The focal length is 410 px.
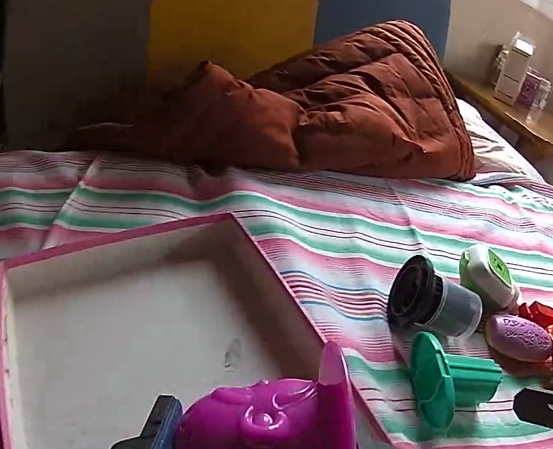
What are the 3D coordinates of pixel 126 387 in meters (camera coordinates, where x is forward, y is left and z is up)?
(0.219, 0.091, -0.096)

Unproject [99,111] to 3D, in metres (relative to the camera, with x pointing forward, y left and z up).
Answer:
(0.900, 0.418, 0.289)

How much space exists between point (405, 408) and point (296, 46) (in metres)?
0.868

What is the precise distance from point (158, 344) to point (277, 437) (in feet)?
0.604

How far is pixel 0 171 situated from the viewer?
391 millimetres

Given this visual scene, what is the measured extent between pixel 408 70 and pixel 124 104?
643 mm

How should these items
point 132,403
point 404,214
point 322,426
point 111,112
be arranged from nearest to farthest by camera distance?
point 322,426 → point 132,403 → point 404,214 → point 111,112

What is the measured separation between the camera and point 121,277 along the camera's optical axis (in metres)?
0.290

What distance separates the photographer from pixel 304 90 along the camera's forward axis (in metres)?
0.591

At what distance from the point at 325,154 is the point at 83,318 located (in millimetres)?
313

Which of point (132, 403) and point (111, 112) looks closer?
point (132, 403)

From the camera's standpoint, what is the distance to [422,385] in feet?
0.820

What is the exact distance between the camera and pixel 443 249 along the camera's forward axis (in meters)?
0.414

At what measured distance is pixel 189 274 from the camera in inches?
11.98

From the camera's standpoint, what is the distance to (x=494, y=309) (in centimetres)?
33.4

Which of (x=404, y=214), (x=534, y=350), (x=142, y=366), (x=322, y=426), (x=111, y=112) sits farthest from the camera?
(x=111, y=112)

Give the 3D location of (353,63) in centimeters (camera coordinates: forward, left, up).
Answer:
(64.4, -12.9, 27.5)

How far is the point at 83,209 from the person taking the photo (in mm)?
351

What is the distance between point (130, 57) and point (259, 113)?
600 millimetres

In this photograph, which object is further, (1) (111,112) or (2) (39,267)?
(1) (111,112)

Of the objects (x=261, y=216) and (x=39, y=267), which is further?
(x=261, y=216)

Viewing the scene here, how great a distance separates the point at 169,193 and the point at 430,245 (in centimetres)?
27.5

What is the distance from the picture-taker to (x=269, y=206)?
0.385 m
